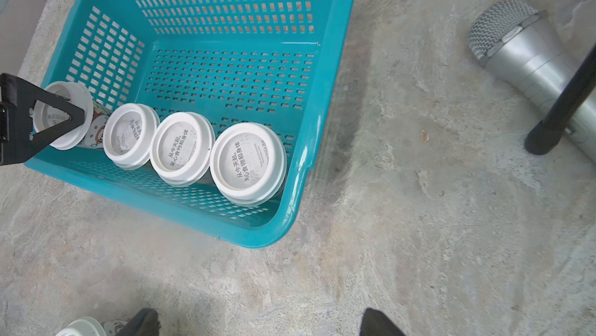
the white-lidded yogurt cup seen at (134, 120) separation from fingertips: 27.2 centimeters
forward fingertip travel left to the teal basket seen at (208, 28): 34.7 centimeters
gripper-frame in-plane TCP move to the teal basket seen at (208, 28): Left by 7.4 centimeters and up by 8.4 centimeters
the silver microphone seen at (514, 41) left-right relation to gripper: Right
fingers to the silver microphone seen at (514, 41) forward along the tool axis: 17.4 centimeters
